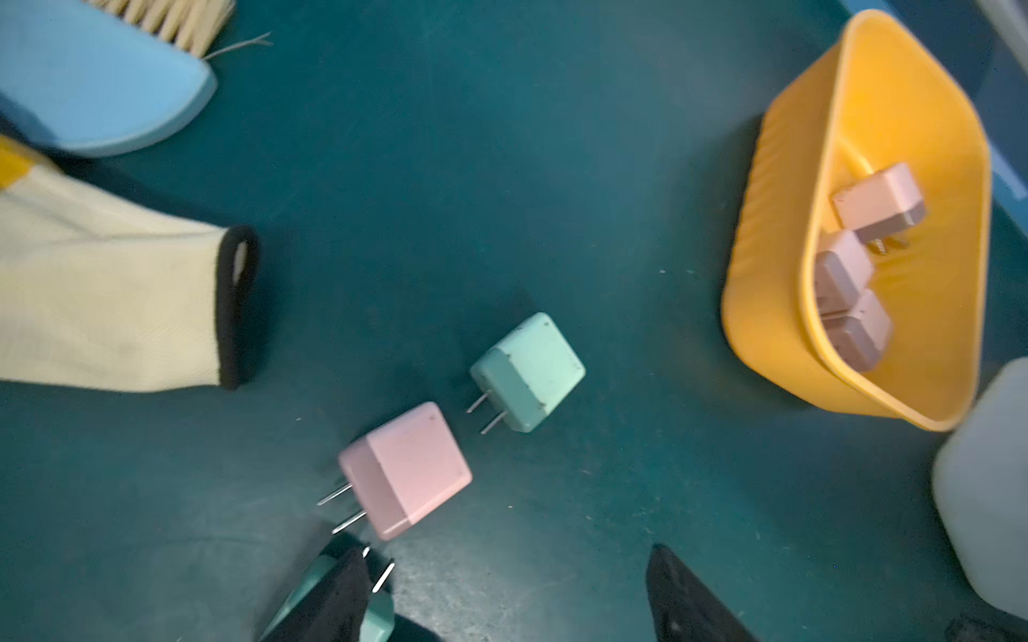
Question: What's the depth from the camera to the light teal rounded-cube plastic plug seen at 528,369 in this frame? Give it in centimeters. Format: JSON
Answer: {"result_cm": 17.5}

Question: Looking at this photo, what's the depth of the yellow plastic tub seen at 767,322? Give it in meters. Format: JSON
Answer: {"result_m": 0.202}

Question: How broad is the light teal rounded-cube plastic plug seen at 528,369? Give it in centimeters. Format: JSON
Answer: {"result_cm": 4.7}

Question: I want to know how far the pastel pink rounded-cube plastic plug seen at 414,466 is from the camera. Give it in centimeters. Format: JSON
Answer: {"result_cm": 15.5}

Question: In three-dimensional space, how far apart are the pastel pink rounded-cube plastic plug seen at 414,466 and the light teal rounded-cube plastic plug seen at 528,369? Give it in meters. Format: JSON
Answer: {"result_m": 0.066}

